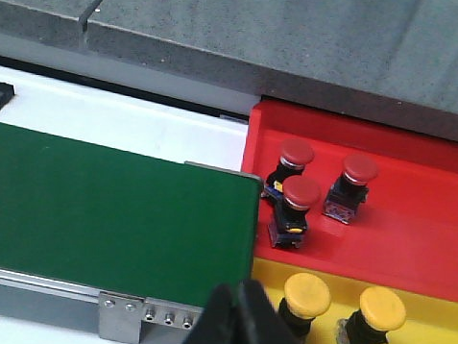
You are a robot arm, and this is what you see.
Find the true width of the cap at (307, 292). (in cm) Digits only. 3.6
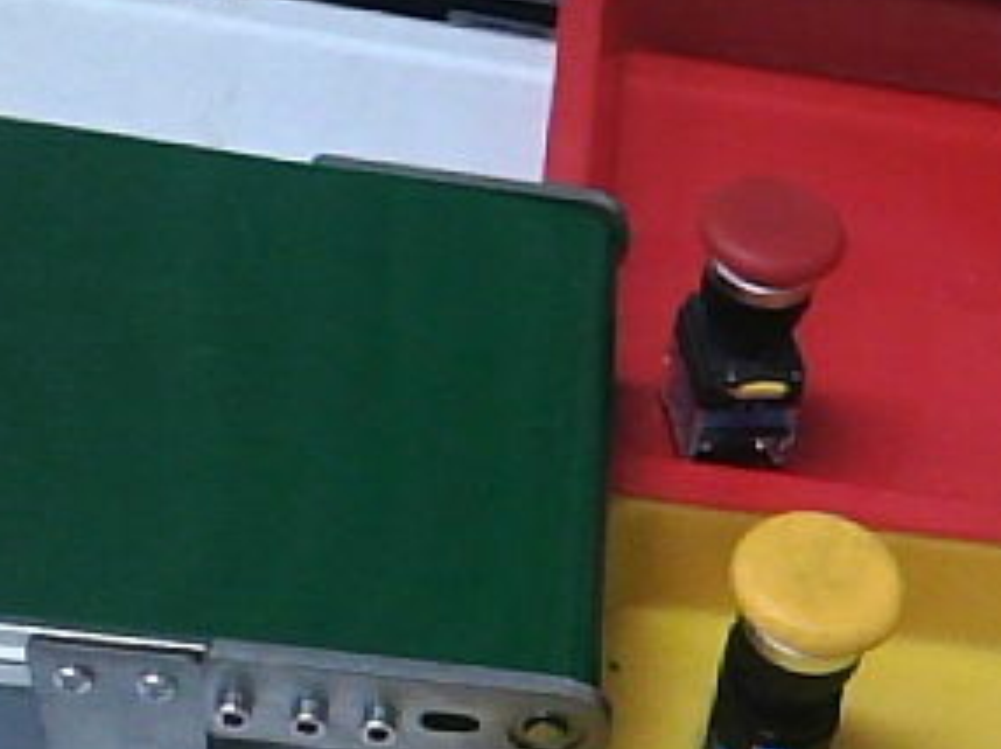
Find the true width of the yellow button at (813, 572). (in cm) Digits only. 3.6
